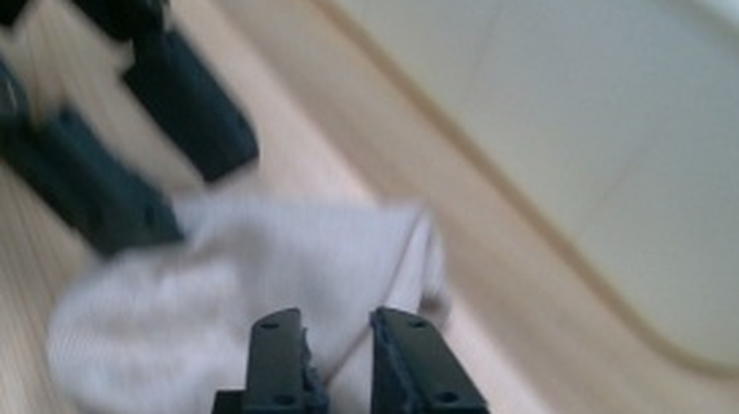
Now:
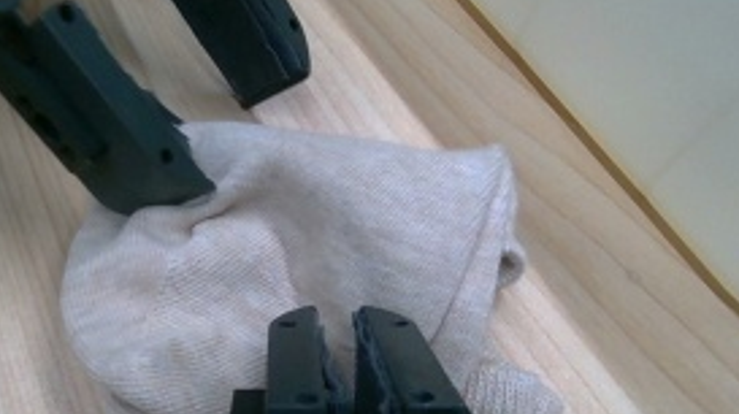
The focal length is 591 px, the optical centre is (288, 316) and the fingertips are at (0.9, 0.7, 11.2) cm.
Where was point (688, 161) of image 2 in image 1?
[601, 219]
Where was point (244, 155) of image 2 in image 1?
[210, 217]
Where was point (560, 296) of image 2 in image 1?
[498, 341]
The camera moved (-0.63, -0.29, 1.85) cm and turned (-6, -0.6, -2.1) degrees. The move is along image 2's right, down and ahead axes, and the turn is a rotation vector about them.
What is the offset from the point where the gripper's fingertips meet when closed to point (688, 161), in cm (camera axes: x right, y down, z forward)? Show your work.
Match in image 1: (601, 219)
Lens distortion: small
With the camera's turn undone = (601, 219) rotated by (6, 0.6, 2.1) degrees = (621, 165)
Parallax in x = 621 - 688 = -67 px
Pixels from centre = 621 - 288 = 333 px
Depth = (focal length · move right - pixels from centre · move ahead) / parallax = (591 · (-0.63) - 333 · 1.85) / (-67) = (-372.33 - 616.05) / (-67) = -988.38 / (-67) = 14.8 cm
Right of the camera ≈ 10.2 cm
Down from the camera ≈ -3.9 cm
Offset = (right, down, depth) - fingertips = (10.2, -3.9, 14.8) - (0.9, 0.7, 11.2) = (9.3, -4.6, 3.6) cm
Would the fingertips close on that exact spot? no
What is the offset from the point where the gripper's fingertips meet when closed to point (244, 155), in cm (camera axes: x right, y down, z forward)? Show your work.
Match in image 1: (210, 217)
Lens distortion: small
With the camera's turn undone = (210, 217) rotated by (6, 0.6, 2.1) degrees = (219, 149)
Parallax in x = 219 - 244 = -25 px
Pixels from centre = 219 - 288 = -69 px
Depth = (focal length · move right - pixels from centre · move ahead) / parallax = (591 · (-0.63) - (-69) · 1.85) / (-25) = (-372.33 - (-127.65)) / (-25) = -244.68 / (-25) = 9.8 cm
Right of the camera = (x - centre x) · depth / focal length = (244 - 288) · 9.8 / 591 = -0.7 cm
Down from the camera = (y - centre y) · depth / focal length = (155 - 316) · 9.8 / 591 = -2.7 cm
Offset = (right, down, depth) - fingertips = (-0.7, -2.7, 9.8) - (0.9, 0.7, 11.2) = (-1.6, -3.4, -1.4) cm
Would the fingertips close on that exact spot? no
